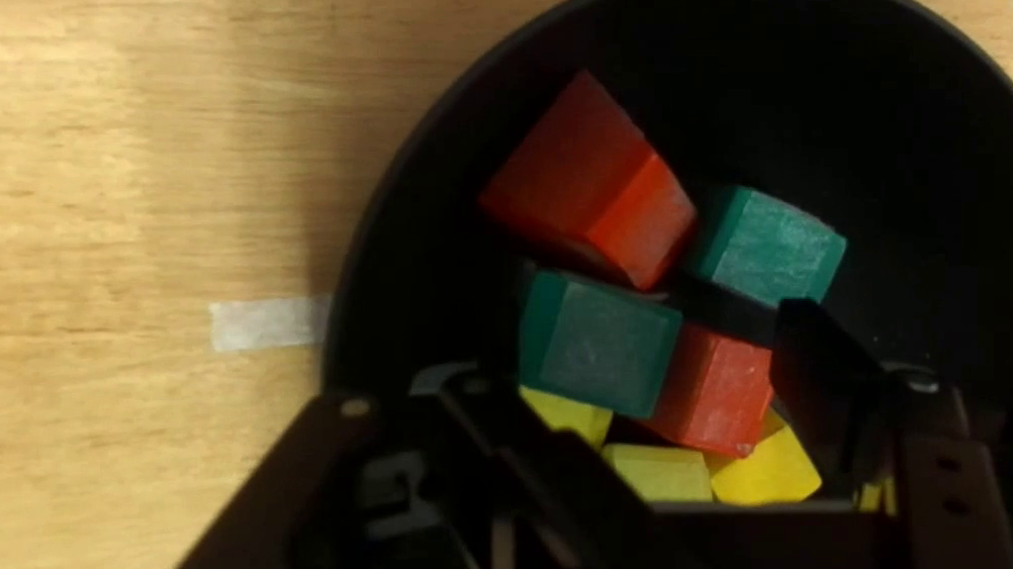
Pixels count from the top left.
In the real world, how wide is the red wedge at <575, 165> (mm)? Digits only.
31

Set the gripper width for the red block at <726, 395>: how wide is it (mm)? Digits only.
26

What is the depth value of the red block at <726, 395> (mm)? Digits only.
173

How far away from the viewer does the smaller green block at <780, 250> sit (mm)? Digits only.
175

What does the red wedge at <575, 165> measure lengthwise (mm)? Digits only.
44

